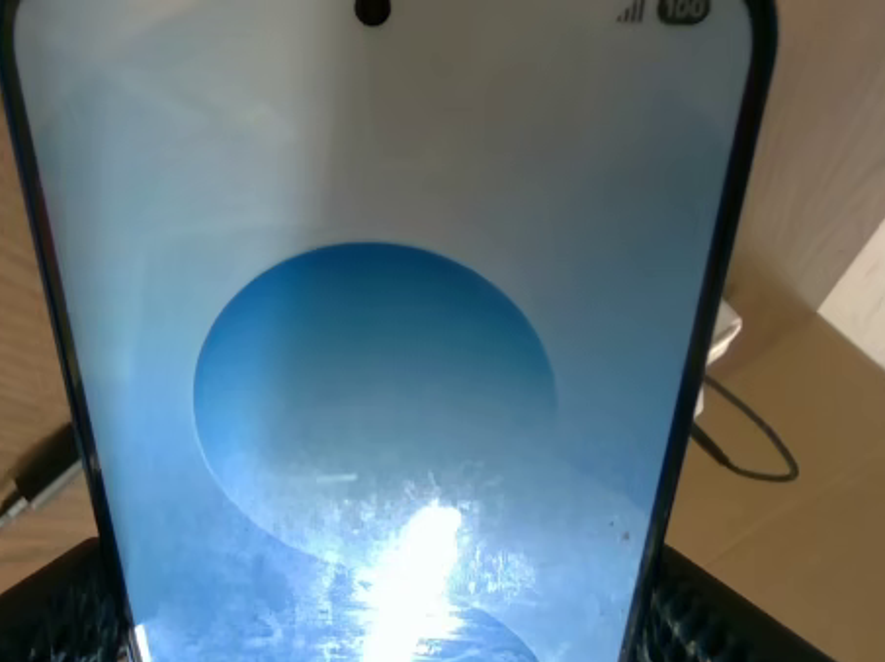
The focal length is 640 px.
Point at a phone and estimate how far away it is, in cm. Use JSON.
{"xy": [385, 202], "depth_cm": 6.9}
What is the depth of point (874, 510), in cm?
73.0
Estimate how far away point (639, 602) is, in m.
0.087
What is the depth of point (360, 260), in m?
0.071
